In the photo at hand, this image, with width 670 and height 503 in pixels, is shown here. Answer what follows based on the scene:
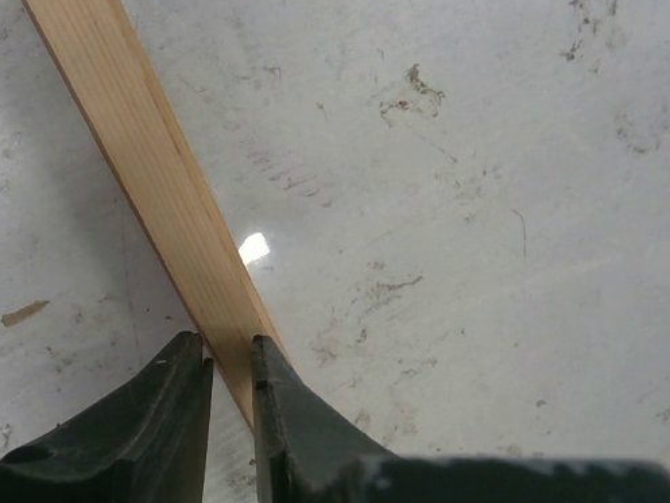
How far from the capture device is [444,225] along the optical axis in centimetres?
19.2

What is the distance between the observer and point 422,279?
0.193 meters

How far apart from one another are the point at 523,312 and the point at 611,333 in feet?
0.151

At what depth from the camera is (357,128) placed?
0.559 ft

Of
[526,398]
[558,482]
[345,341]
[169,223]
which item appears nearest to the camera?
[558,482]

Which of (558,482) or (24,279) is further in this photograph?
(24,279)

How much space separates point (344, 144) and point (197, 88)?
4.5 centimetres

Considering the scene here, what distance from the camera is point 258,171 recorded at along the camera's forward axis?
16.0 centimetres

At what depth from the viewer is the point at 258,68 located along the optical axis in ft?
0.503

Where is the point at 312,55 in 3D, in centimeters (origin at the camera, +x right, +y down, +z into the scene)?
(-0.7, -5.2, 15.9)

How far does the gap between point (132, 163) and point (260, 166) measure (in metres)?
0.042

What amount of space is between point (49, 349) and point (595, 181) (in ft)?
0.605

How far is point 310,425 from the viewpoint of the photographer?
85mm

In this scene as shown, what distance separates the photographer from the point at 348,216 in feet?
0.576

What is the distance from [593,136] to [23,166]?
0.178 metres

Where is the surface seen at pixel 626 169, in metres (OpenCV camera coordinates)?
(0.100, -0.028, 0.220)

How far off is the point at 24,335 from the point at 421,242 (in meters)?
0.120

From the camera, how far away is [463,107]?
0.605 ft

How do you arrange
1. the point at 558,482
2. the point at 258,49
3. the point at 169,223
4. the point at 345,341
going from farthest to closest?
the point at 345,341 > the point at 258,49 > the point at 169,223 > the point at 558,482

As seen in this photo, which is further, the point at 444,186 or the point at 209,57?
the point at 444,186

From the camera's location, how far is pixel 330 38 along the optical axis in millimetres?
161

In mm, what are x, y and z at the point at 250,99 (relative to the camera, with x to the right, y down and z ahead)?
(-23, -40, 154)

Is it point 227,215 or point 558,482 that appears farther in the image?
point 227,215
